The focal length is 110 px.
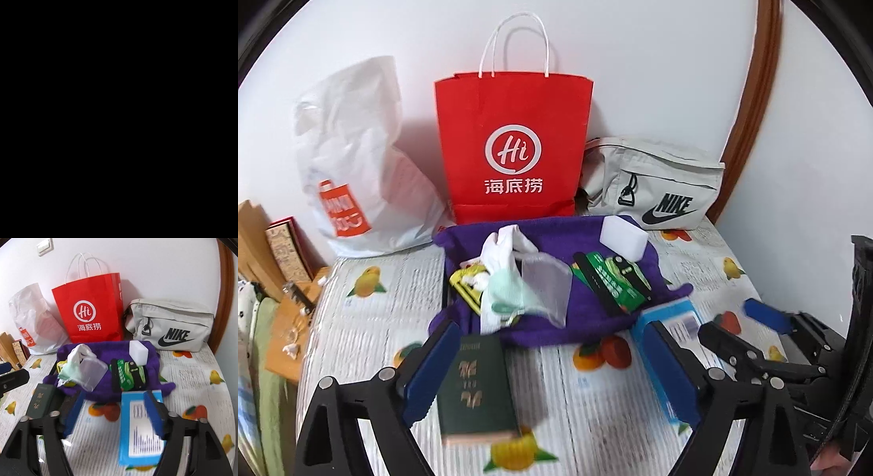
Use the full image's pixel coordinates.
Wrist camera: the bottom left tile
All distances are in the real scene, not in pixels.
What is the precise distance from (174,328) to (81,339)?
1.188 feet

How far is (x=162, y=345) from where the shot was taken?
1.250 feet

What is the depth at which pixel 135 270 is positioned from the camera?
34.0 cm

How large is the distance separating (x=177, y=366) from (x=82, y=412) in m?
0.33

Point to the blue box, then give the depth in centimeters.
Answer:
(141, 430), 17.1 centimeters

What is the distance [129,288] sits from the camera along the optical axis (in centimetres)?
39.8

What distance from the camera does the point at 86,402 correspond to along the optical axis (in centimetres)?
28.2

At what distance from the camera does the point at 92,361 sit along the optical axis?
1.134ft

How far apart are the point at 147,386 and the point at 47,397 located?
0.26 meters

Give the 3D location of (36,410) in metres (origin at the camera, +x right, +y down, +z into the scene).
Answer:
(-0.203, 0.131, 0.201)

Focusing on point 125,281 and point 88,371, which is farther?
point 125,281

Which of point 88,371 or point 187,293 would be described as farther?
point 187,293

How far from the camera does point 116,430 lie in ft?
0.73

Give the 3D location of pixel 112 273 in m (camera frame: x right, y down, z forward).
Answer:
(-0.017, -0.256, 0.275)

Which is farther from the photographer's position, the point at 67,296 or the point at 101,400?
the point at 67,296

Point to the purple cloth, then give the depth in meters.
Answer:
(104, 350), 0.419 meters

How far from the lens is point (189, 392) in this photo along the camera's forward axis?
0.875ft

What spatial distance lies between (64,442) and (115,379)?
0.749 feet

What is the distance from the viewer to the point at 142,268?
332mm
